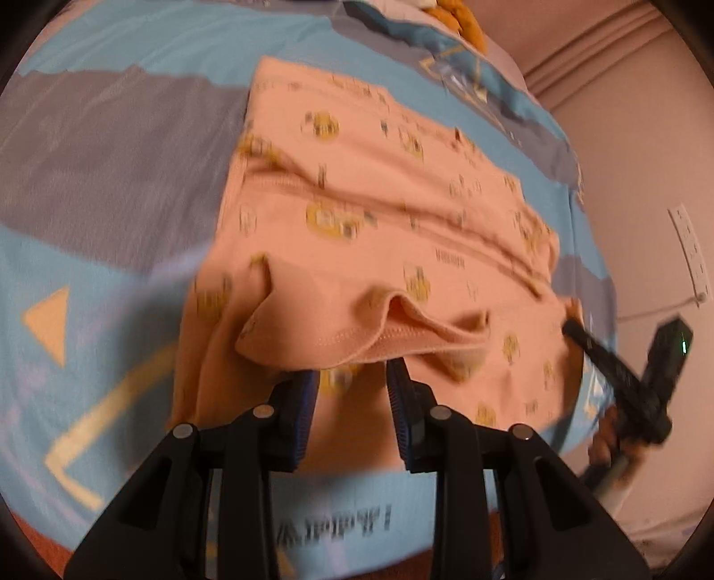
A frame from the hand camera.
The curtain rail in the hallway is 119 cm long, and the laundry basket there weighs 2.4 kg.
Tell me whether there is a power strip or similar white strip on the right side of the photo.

Yes, there is.

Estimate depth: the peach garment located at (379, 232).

175 mm.

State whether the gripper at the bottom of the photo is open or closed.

The gripper is open, with a gap between its two jaws.

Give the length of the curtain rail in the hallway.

119 cm

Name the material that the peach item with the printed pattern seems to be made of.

Soft fabric

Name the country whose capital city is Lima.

Lima is the capital of Peru.

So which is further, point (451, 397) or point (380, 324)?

Point (451, 397).

